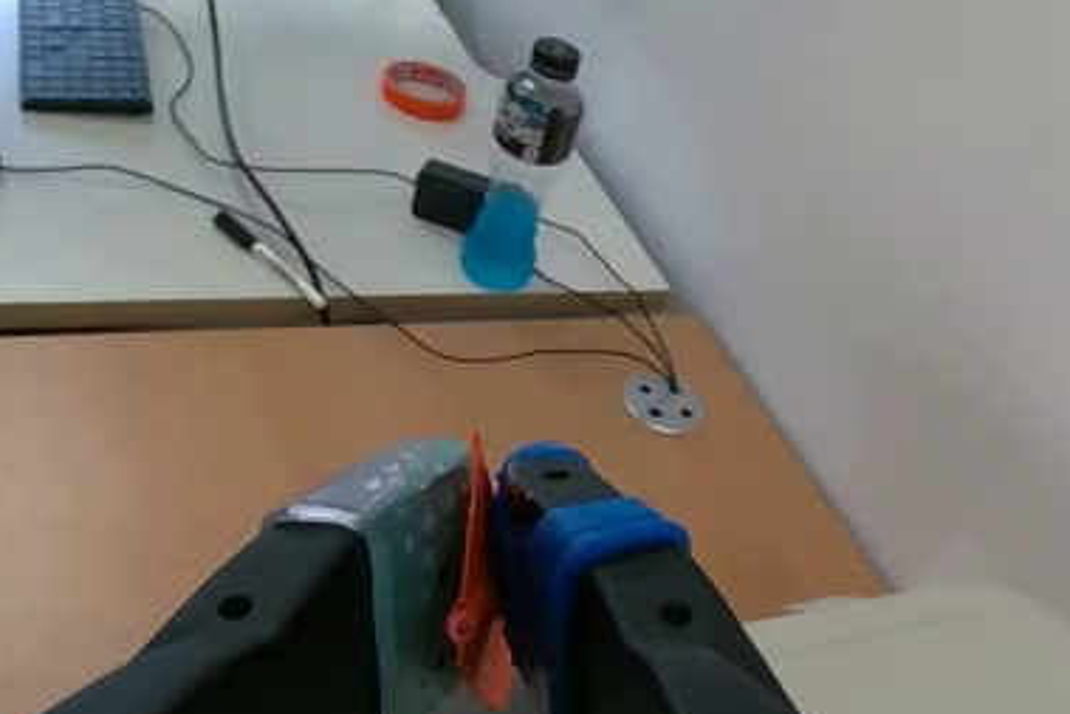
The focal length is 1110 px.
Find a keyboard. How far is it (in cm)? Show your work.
Location: (88, 12)
Endpoints: (21, 15), (140, 12)
Span in the image = sqrt((140 - 21)^2 + (15 - 12)^2) = 119 px
Physical span ≈ 10.9 cm
Depth = focal length * physical span / span in the image = 1110 * 10.9 / 119 = 101.7 cm
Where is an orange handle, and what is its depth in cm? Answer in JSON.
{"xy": [478, 582], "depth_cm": 12.5}
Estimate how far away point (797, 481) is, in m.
0.939
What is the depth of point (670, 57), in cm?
107.2
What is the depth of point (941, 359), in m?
0.817
